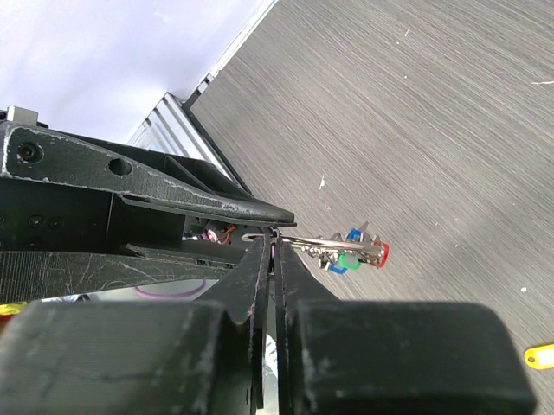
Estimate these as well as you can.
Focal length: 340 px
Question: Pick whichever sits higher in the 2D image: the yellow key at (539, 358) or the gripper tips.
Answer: the gripper tips

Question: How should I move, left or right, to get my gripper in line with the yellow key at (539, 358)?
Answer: right

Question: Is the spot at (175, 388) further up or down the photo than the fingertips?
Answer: down

